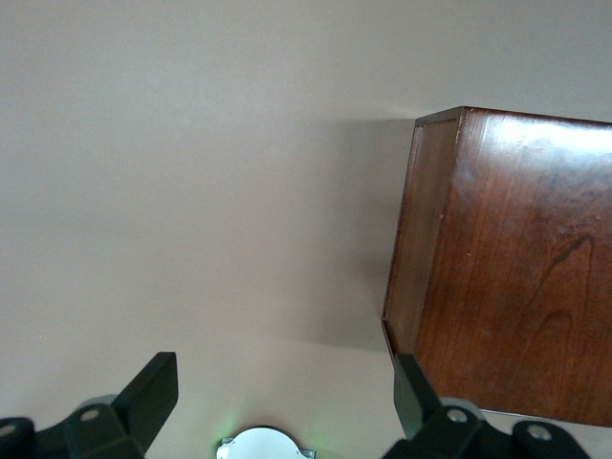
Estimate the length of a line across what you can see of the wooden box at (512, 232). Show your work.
Physical size: about 33.9 cm
Edge pixels: (492, 409), (526, 115)
Apparent size = sqrt((526 - 492)^2 + (409 - 115)^2) = 296 px
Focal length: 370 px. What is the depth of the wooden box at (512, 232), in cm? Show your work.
Distance from the camera = focal length * physical size / apparent size = 370 * 33.9 / 296 = 42.4 cm
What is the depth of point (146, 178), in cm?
61.7
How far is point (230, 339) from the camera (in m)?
0.677
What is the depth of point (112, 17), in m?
0.561
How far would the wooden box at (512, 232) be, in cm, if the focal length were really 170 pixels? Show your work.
Distance from the camera = focal length * physical size / apparent size = 170 * 33.9 / 296 = 19.5 cm
